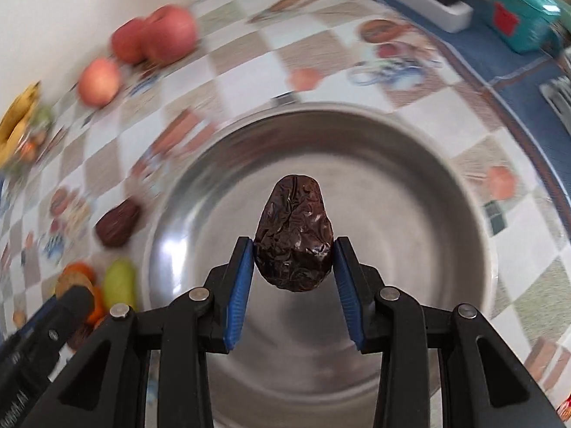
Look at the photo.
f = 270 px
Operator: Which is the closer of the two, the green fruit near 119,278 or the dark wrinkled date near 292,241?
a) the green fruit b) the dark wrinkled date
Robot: b
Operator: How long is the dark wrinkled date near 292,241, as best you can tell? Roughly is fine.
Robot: 2 inches.
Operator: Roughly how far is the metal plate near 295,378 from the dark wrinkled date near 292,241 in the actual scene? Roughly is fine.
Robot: 4 inches.
